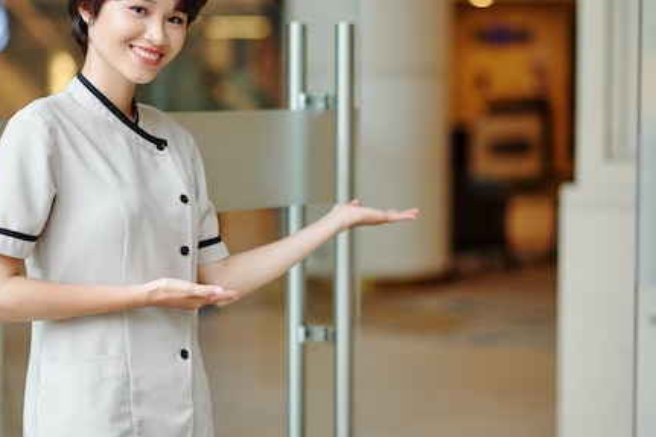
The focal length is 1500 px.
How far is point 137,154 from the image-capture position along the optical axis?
229 cm

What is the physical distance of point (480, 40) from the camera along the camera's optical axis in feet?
74.8

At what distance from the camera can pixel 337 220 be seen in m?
2.53

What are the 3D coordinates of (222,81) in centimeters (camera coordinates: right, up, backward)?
(-25, 32, -348)

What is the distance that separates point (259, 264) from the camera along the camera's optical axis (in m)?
2.48

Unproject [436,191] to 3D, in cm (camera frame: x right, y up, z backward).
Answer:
(85, 22, -1181)

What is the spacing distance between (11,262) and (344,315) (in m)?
1.48

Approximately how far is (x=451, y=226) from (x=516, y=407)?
6446mm

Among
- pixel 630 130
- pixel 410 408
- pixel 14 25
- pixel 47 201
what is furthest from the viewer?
pixel 410 408

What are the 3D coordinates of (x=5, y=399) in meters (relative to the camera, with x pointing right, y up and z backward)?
(-0.65, -0.36, -2.99)

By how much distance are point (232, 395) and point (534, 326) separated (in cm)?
619

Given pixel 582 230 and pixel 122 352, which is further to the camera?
pixel 582 230

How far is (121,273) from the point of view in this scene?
2252 mm

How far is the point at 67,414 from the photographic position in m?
2.25

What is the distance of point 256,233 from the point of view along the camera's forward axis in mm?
3397

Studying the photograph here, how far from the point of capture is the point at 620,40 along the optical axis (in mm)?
5611

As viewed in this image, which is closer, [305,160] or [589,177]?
[305,160]

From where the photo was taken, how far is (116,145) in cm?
227

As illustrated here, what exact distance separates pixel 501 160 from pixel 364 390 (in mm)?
11061

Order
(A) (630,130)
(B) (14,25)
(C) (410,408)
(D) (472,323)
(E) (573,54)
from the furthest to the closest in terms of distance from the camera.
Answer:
(E) (573,54), (D) (472,323), (C) (410,408), (A) (630,130), (B) (14,25)

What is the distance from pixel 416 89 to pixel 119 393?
9.34 m

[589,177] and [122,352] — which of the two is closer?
[122,352]

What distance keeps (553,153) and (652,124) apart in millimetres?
16148
